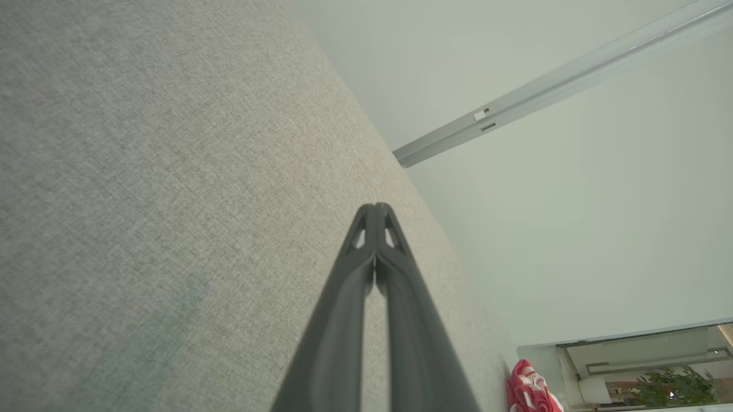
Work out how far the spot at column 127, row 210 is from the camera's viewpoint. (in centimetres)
Approx. 11.8 centimetres.
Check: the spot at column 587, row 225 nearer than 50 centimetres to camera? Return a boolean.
False
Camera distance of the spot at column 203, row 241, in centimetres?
Approx. 14.0 centimetres.
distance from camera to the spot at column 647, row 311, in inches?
Approx. 34.9 inches.
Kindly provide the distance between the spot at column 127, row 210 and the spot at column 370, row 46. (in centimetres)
Approx. 56.6 centimetres.
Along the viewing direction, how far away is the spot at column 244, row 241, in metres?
Approx. 0.159 metres.
